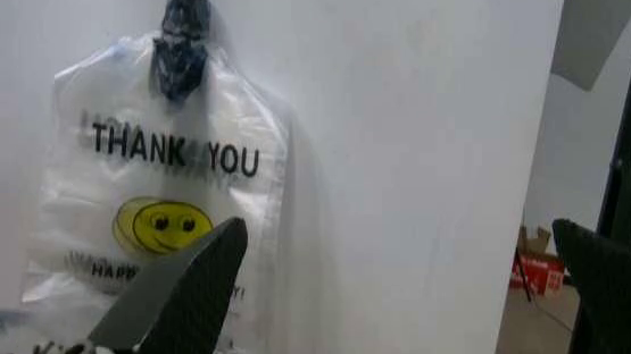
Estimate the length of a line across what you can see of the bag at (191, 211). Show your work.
Real size ≈ 32.8 cm
Endpoints: (41, 190), (278, 224)
Size in the image = sqrt((278 - 41)^2 + (224 - 190)^2) = 239 px
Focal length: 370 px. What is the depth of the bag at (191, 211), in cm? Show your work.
Depth = focal length * real size / size in the image = 370 * 32.8 / 239 = 50.8 cm
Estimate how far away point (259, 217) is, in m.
0.506
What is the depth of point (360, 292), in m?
0.567
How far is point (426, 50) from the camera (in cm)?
52.3
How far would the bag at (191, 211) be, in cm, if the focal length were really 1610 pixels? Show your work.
Depth = focal length * real size / size in the image = 1610 * 32.8 / 239 = 221.0 cm
